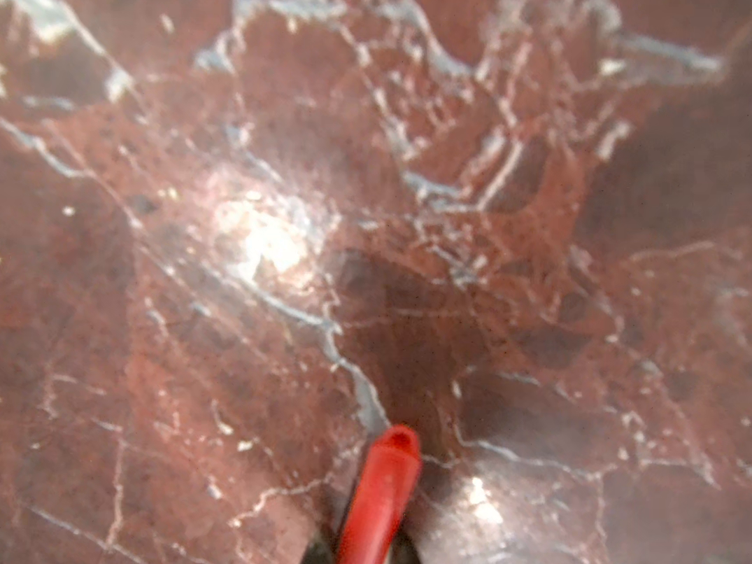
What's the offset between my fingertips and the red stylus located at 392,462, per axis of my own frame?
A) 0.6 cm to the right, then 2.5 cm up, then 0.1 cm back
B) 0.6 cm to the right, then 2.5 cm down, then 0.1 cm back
A) 0.6 cm to the right, then 2.5 cm up, then 0.1 cm back
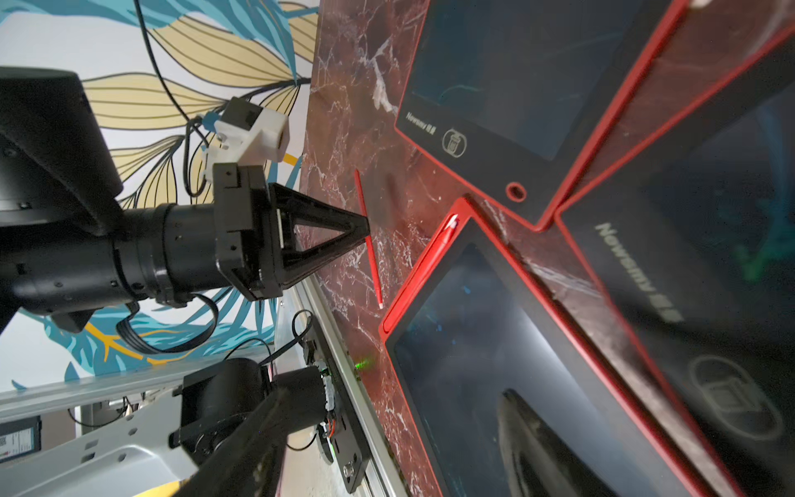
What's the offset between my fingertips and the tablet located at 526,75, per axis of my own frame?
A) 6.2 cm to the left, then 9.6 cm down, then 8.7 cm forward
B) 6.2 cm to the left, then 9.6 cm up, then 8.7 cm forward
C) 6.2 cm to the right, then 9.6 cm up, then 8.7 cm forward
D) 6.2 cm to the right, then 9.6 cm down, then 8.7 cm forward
C) 6.2 cm to the right, then 9.6 cm up, then 8.7 cm forward
